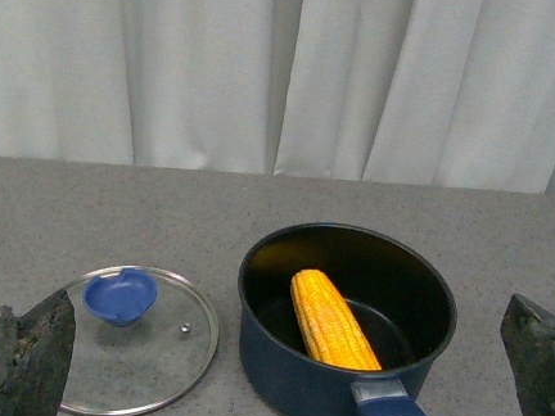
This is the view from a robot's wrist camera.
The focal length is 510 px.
How far back from the lens is point (470, 125)?
approximately 703 millimetres

Please report the distance between the lens and point (495, 94).
approximately 676 millimetres

Can you see whether point (57, 184) or point (48, 233) is farther from the camera?
point (57, 184)

Measure point (57, 184) to point (175, 411), straight line.
approximately 379 millimetres

Along the viewing direction, how far away is point (347, 340)?
approximately 391 millimetres

